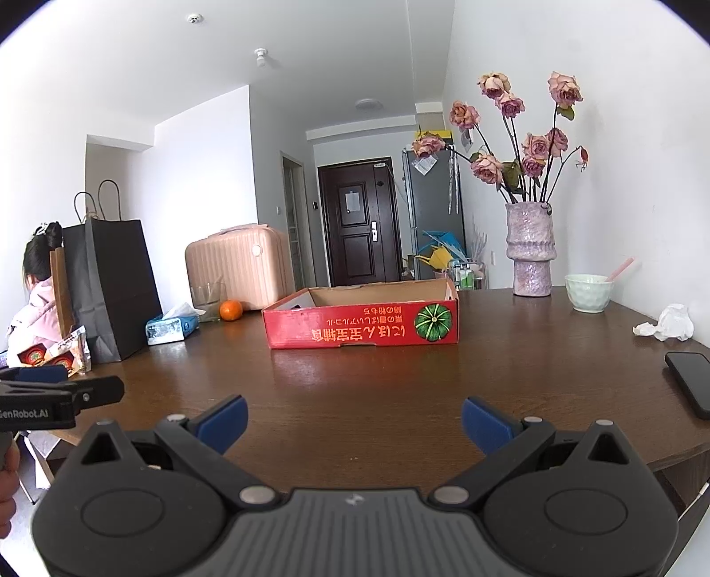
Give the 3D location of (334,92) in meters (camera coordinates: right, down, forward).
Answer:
(-0.254, -2.665, 3.194)

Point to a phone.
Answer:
[690, 382]

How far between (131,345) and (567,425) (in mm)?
812

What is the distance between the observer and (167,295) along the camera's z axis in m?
3.38

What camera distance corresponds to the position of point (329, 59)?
2.40 m

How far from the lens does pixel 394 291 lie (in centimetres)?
71.7

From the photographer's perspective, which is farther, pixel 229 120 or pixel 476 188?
pixel 229 120

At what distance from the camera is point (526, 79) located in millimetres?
884

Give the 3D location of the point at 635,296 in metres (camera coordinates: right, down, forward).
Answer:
(0.626, -0.055, 0.541)

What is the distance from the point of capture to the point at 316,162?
4862mm

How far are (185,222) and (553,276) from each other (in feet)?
11.23

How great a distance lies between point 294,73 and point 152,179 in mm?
1998

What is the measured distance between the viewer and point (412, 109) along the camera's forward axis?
389.2 centimetres

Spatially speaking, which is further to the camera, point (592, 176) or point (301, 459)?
point (592, 176)

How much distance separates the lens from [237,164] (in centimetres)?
288.1

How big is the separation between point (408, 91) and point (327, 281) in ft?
10.19

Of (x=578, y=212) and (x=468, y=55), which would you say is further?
(x=468, y=55)

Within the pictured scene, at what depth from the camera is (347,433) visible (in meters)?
0.30
